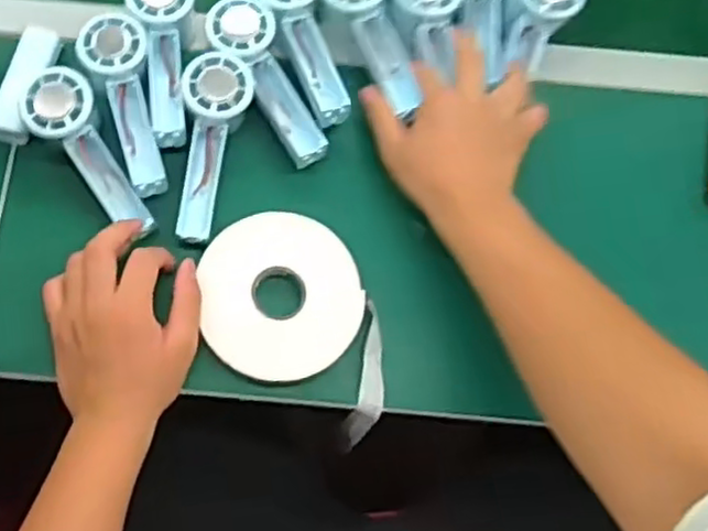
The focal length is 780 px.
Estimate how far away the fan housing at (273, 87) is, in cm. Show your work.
Opposite edges: (218, 1), (326, 153)
Actual size ≈ 15.7 cm
Apparent size = sqrt((326 - 218)^2 + (153 - 1)^2) = 186 px
Depth = focal length * actual size / apparent size = 780 * 15.7 / 186 = 65.8 cm
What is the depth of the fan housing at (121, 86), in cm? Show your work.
Opposite edges: (93, 17), (167, 189)
Actual size ≈ 15.5 cm
Apparent size = sqrt((167 - 93)^2 + (189 - 17)^2) = 187 px
Depth = focal length * actual size / apparent size = 780 * 15.5 / 187 = 64.7 cm
